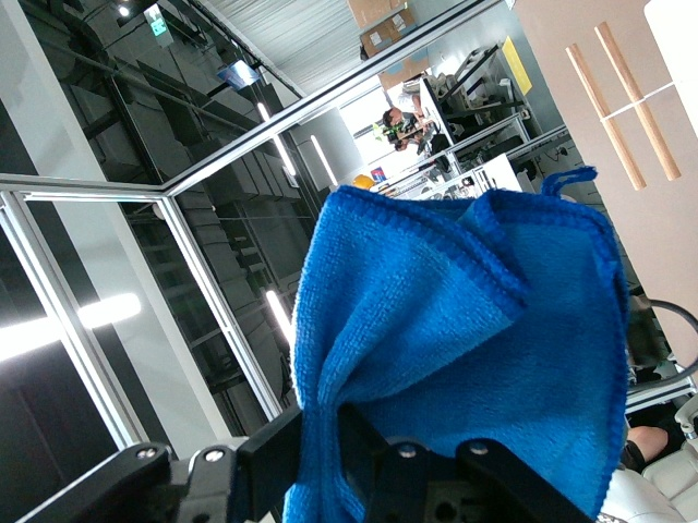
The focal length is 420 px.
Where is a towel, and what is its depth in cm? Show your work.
Pixel: (469, 338)
Edges: (293, 344), (626, 344)
Size in the image = 626 - 293 = 333 px
Actual size ≈ 10.7 cm
Distance = focal length × actual size / size in the image = 420 × 10.7 / 333 = 13.5 cm
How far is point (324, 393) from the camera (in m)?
0.13
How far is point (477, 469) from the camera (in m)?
0.10
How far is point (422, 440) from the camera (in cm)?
13.6
